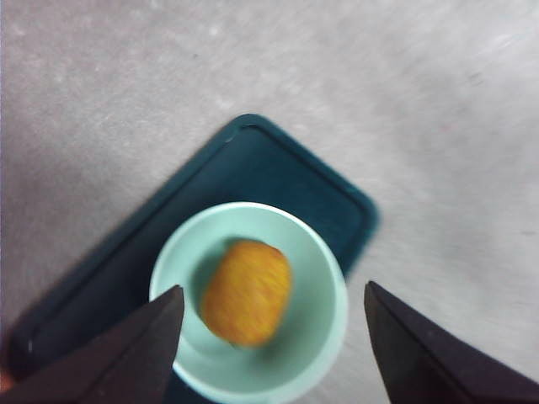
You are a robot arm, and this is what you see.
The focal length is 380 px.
**is the orange-yellow oval fruit located at (246, 295) left of my fingertips? (yes/no)**
Yes

**From the camera's view, is the bowl located at (315, 323) positioned to the right of the gripper? (yes/no)**
Yes

**If the gripper has to get closer to the bowl located at (315, 323), which way should it move vertically in the image, down or up?**
Down

